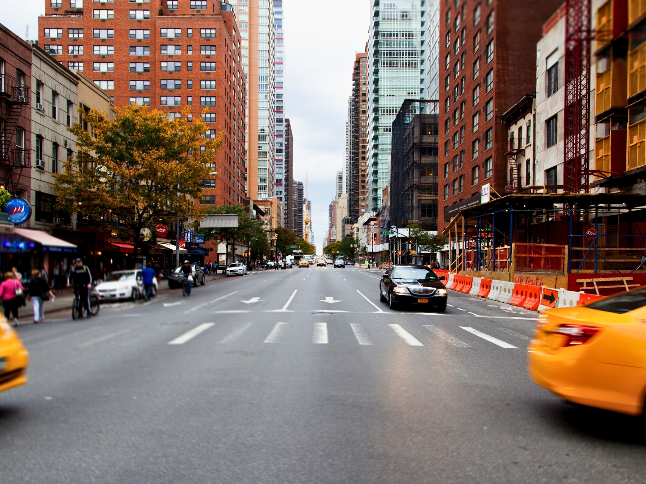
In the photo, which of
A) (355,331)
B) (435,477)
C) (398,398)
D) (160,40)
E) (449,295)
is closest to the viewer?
(435,477)

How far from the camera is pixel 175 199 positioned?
29.4 m

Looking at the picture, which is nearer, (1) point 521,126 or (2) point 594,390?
(2) point 594,390

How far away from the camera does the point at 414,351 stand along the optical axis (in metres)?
9.30

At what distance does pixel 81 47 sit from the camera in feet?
232

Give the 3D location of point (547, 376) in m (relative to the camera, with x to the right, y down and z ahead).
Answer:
(2.32, 1.40, 5.09)

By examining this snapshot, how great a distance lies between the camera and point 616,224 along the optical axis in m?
26.8

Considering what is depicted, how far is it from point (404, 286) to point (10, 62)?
2376 centimetres

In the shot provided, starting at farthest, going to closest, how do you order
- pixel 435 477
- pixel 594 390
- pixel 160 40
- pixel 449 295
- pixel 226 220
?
pixel 160 40 > pixel 226 220 > pixel 449 295 > pixel 594 390 > pixel 435 477

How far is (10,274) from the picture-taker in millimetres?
13811

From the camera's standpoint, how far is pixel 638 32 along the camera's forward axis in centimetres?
1423

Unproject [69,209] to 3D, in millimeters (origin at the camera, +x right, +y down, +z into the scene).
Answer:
(-14973, -1891, 29001)

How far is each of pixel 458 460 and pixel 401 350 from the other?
17.0 ft

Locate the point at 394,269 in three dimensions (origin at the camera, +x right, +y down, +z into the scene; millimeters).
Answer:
(2683, 1036, 18456)

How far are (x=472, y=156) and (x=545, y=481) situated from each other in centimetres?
5052

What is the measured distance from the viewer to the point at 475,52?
408 inches

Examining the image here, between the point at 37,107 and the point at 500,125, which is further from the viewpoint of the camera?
the point at 500,125

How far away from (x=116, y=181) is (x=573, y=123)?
1057 inches

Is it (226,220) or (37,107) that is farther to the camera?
(226,220)

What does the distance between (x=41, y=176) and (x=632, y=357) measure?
101ft

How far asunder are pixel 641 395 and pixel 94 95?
128ft

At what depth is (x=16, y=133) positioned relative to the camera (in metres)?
26.2

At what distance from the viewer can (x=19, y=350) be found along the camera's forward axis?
5497mm
